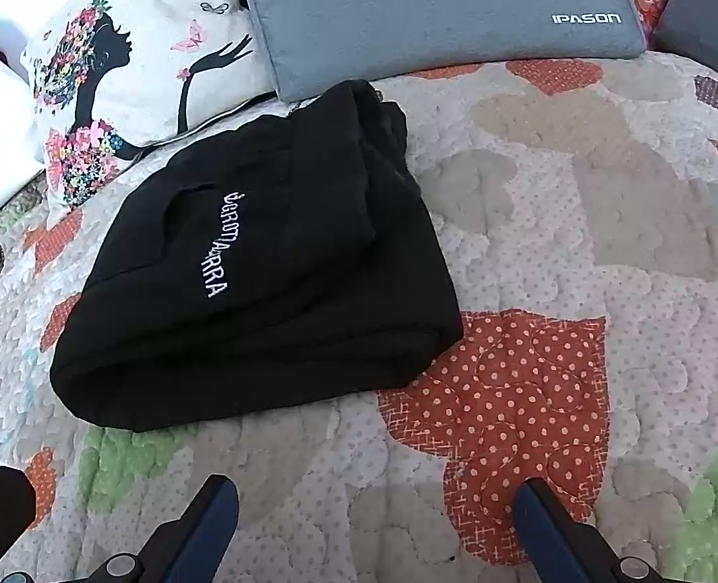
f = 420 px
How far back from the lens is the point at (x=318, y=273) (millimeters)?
~143 mm
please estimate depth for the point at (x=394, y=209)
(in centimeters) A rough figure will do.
~16 cm
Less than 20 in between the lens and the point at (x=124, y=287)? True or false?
true
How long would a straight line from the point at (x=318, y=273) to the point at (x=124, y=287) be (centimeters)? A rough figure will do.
~9 cm
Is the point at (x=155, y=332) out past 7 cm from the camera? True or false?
true
